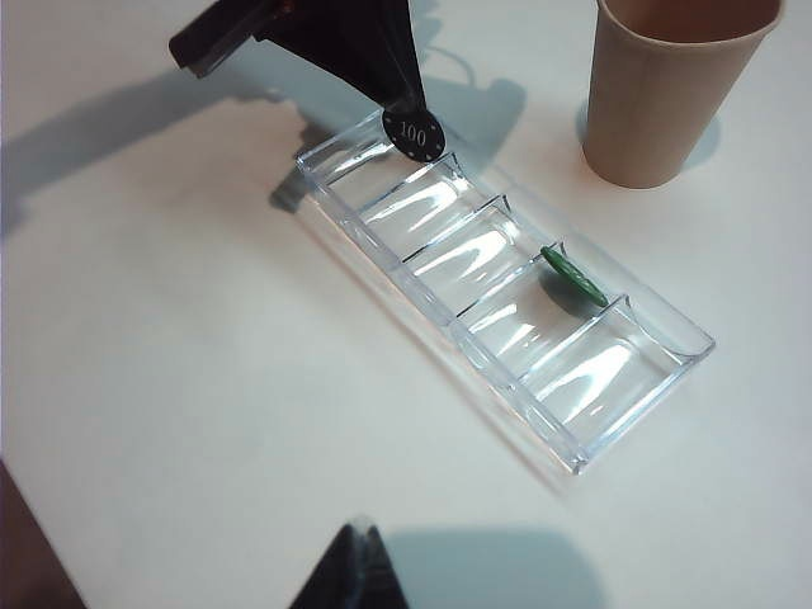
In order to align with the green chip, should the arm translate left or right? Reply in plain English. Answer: With respect to the fingers, the green chip is located on the right.
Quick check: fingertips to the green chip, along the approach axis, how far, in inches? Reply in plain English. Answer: Moving straight along its axis, the tool tip reaches the level of the green chip after 6.9 in.
